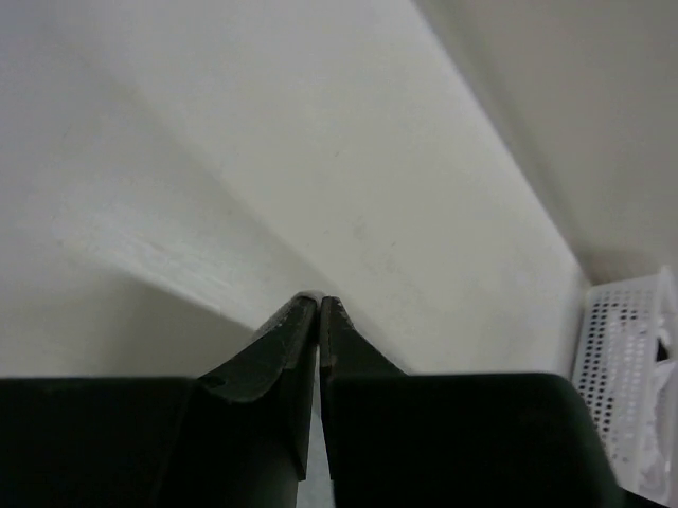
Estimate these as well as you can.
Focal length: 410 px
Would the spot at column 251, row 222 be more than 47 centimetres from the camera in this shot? Nope
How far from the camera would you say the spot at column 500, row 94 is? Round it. Approximately 44 centimetres
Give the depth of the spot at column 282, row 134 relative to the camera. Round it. Approximately 27 centimetres
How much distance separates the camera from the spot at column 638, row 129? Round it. Approximately 42 centimetres
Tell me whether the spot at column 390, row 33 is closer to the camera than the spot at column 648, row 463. Yep
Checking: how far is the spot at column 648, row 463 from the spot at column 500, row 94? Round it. Approximately 66 centimetres
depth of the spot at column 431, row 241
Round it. Approximately 38 centimetres
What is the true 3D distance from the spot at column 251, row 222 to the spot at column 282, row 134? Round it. Approximately 6 centimetres
